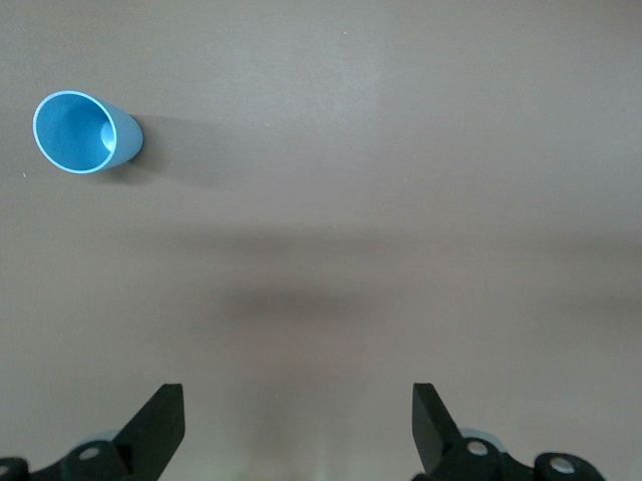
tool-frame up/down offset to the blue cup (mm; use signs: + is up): 164
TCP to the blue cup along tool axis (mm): 302
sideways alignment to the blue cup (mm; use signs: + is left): 269
